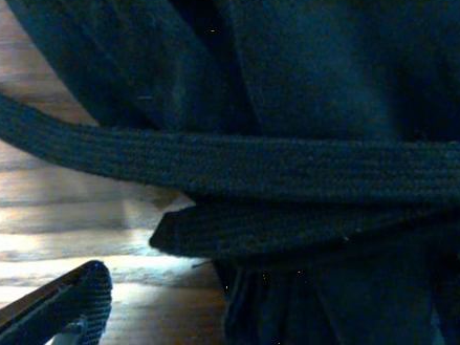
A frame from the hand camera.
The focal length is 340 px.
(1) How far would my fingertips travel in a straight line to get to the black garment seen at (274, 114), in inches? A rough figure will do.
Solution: 2 inches
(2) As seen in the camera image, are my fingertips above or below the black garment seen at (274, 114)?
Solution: below
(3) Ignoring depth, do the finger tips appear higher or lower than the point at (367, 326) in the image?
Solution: higher
